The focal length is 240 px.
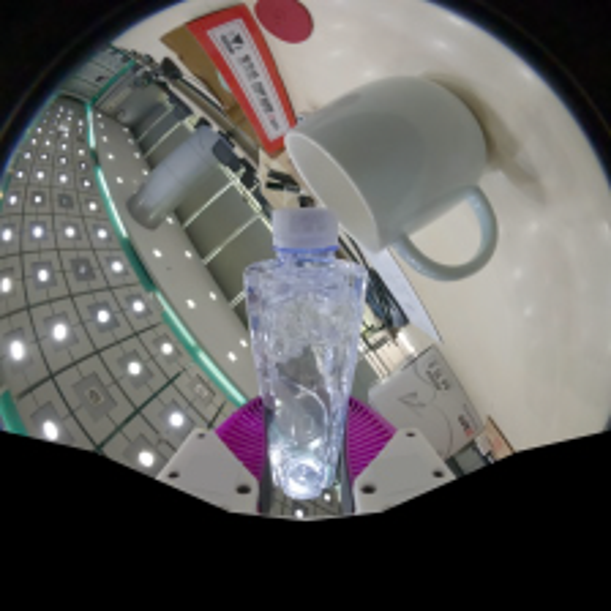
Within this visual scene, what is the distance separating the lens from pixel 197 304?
4.282 metres

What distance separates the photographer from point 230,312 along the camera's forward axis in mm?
5363

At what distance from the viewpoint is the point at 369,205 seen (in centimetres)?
8.4

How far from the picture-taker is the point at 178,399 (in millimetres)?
2390

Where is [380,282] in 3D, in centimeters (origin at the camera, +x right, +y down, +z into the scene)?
(21.2, -6.3, 66.4)

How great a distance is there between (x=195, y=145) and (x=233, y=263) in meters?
3.043

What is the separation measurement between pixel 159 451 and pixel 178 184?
14.486 feet

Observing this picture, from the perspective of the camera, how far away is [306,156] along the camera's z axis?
4.56 inches

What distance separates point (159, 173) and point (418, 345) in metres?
4.986

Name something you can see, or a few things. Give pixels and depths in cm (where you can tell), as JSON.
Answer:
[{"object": "clear plastic water bottle", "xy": [301, 342]}, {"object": "white ceramic mug", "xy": [410, 159], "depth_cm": 7.7}]

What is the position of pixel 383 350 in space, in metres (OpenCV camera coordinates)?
(1.737, 1.054, 5.179)

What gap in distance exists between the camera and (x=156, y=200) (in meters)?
3.662

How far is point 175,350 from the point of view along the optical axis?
9.750 feet

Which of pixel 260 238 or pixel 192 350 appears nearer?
pixel 192 350

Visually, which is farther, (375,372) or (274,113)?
(375,372)

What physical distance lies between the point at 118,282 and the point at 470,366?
3667 millimetres

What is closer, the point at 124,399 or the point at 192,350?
the point at 124,399

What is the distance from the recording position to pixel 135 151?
508.9cm
